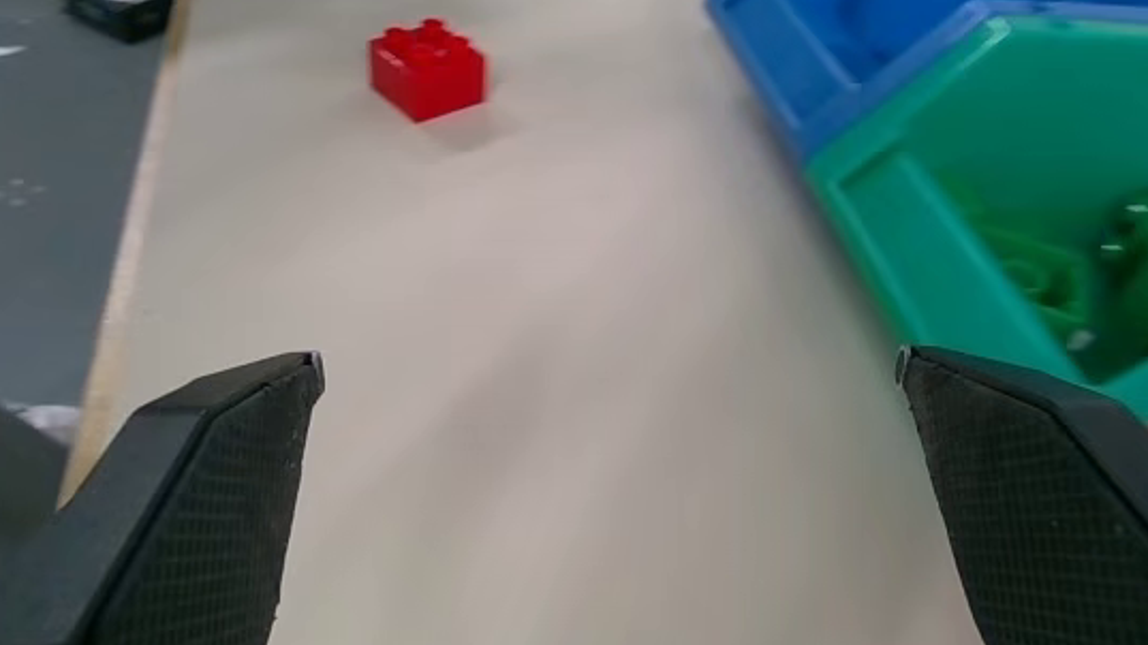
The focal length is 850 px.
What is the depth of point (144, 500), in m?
0.06
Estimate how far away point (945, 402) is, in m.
0.09
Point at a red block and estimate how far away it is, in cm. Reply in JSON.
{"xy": [428, 71], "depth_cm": 30.1}
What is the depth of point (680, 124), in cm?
32.8
